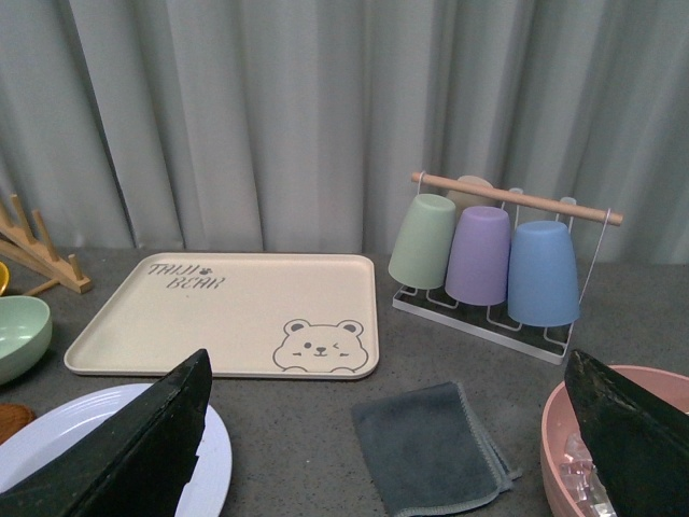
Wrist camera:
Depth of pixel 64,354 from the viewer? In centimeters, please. 53.3 centimeters
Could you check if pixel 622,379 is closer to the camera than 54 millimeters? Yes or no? no
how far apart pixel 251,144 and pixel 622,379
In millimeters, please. 646 millimeters
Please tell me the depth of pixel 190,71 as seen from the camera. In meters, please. 0.584 meters
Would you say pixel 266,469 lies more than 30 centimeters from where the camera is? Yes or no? yes
